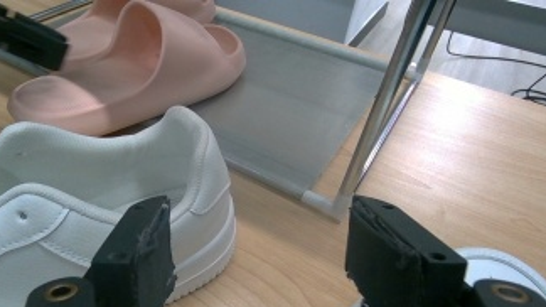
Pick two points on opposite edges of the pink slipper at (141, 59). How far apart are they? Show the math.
Actual size ≈ 22.8 cm
Opposite edges: (9, 106), (227, 29)
Size in pixels = √((227 − 9)² + (106 − 29)²) = 231 px
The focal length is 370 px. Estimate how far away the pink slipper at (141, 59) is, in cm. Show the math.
Depth = focal length × actual size ÷ size in pixels = 370 × 22.8 ÷ 231 = 36.5 cm
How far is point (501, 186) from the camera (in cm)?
32.1
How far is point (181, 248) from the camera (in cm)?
20.0
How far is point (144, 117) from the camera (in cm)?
34.9
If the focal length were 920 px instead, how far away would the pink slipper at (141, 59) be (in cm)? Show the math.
Depth = focal length × actual size ÷ size in pixels = 920 × 22.8 ÷ 231 = 90.8 cm
